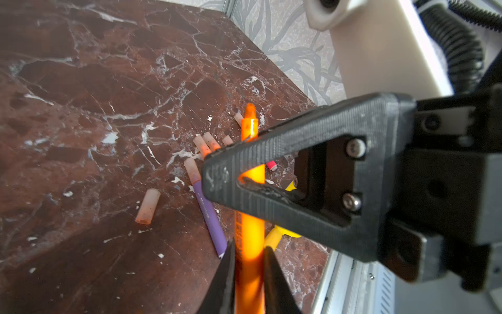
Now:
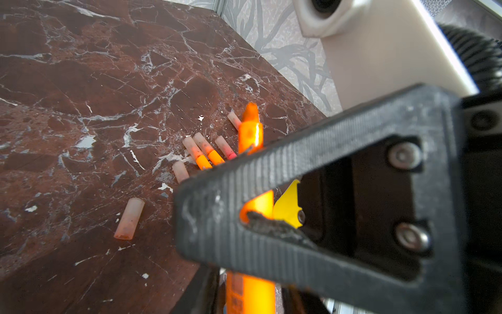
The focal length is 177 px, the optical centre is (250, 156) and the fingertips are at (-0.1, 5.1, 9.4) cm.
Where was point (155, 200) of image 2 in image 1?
[169, 192]
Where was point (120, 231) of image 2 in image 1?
[140, 216]
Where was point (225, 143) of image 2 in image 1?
[231, 141]
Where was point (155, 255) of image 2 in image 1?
[169, 239]
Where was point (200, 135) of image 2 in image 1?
[209, 135]
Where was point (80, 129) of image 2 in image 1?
[105, 126]
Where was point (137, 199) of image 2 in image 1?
[154, 190]
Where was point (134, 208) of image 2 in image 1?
[151, 197]
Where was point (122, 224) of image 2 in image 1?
[142, 210]
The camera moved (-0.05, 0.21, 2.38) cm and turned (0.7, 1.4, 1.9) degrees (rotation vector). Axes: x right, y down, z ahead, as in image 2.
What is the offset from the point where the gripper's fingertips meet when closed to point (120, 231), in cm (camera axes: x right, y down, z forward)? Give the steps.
Match in image 1: (140, 216)
Lens distortion: small, but non-square pixels can throw off triangulation
Depth ≈ 16.7 cm
Right of the camera ≈ -12.3 cm
Down from the camera ≈ 6.7 cm
From the fingertips = (right, down, depth) - fingertips = (-12.3, 6.7, 16.7) - (-0.1, 5.1, 9.4) = (-12.2, 1.6, 7.3) cm
Is that point where the fingertips would close? no
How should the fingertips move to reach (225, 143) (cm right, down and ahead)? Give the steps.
Match in image 1: (231, 141)
Lens distortion: small
With the camera's turn undone = (231, 141) rotated by (-0.7, -1.4, -1.9) degrees = (226, 144)
Parallax in x = 226 - 225 = 1 px, too small to triangulate
Depth ≈ 29.0 cm
Right of the camera = (x - centre x) × depth / focal length = (225 - 250) × 29.0 / 177 = -4.1 cm
Down from the camera = (y - centre y) × depth / focal length = (143 - 156) × 29.0 / 177 = -2.1 cm
From the fingertips = (right, down, depth) - fingertips = (-4.1, -2.1, 29.0) - (-0.1, 5.1, 9.4) = (-4.0, -7.2, 19.6) cm
Is that point where the fingertips would close? no
